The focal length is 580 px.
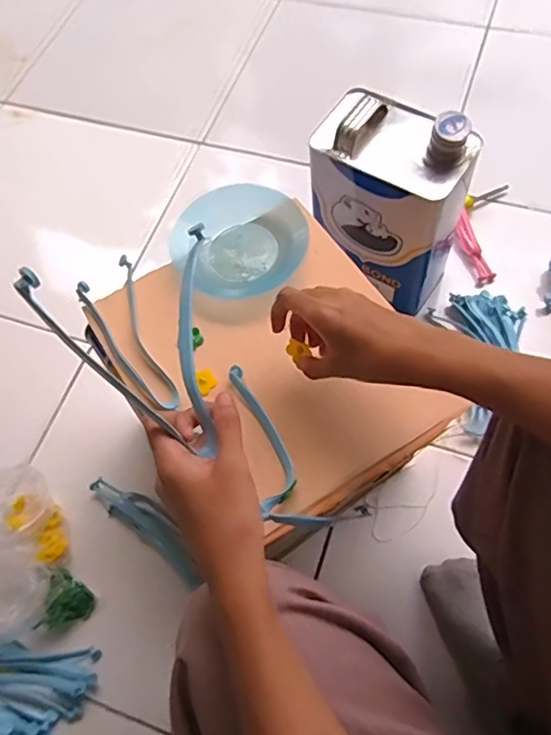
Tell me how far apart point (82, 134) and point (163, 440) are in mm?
808

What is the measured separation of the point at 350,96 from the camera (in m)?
0.64

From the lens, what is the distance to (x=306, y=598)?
14.89 inches

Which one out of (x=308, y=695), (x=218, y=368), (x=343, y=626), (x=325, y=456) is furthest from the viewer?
(x=218, y=368)

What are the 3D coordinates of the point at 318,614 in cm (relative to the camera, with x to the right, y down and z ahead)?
(2.8, 16.0, 37.5)

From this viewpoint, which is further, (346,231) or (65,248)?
(65,248)

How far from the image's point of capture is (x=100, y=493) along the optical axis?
2.346 feet

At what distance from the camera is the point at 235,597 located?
0.33 m

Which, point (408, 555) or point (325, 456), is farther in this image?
point (408, 555)

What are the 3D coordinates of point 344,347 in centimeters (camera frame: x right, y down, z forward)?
(4.9, -1.4, 41.0)

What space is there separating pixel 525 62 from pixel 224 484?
41.32 inches

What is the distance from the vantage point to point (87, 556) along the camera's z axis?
0.69 m

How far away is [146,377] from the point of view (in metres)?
0.51

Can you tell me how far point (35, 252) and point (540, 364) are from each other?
2.990 feet

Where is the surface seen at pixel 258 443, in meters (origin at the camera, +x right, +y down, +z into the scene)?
(-0.015, 0.066, 0.502)

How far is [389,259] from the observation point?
2.302 ft

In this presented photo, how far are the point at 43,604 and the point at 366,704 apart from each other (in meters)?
0.43

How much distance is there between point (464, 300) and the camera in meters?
0.77

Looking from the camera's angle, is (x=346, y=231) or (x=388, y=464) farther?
(x=346, y=231)

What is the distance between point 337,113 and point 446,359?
0.38 metres

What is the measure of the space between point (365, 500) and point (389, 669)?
30.4 cm

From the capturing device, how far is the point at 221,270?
55.8 cm

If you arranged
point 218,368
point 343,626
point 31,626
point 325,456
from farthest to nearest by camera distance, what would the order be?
1. point 31,626
2. point 218,368
3. point 325,456
4. point 343,626
